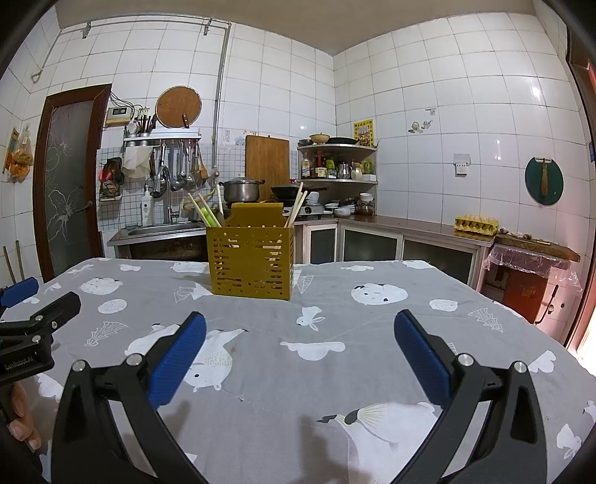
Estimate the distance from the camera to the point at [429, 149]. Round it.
155 cm

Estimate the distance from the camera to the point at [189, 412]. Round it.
15 cm

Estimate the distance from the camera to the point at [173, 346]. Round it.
7 cm

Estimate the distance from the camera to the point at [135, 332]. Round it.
25 cm

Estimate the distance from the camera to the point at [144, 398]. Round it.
4 cm

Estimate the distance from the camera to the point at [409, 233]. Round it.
126 cm

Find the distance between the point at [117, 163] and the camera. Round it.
110 cm

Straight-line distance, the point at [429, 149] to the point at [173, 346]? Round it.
203 cm

